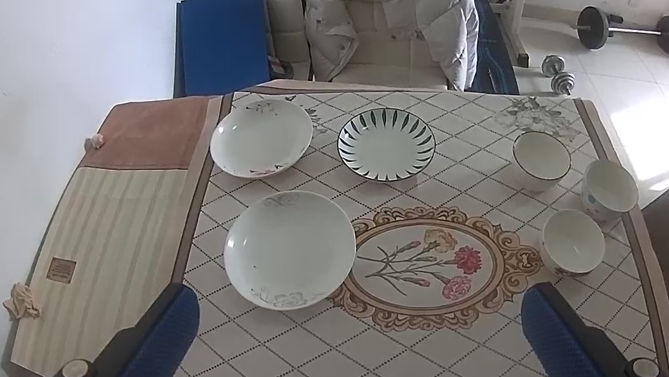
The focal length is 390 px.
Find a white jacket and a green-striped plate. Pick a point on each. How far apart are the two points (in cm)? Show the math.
White jacket: pixel (389, 16), depth ~ 125.6 cm
Green-striped plate: pixel (386, 143), depth ~ 75.9 cm
Gap in the image plane ~ 47.1 cm
Depth gap = 125.6 - 75.9 = 49.7 cm
Distance = sqrt(gap in the image plane**2 + depth gap**2) = sqrt(47.1**2 + 49.7**2) = 68.5 cm
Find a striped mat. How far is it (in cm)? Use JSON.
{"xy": [100, 235], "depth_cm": 65.1}
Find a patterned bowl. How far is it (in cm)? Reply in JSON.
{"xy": [610, 191], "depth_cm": 62.1}
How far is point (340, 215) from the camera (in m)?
0.64
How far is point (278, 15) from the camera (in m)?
1.32
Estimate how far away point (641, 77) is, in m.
2.03
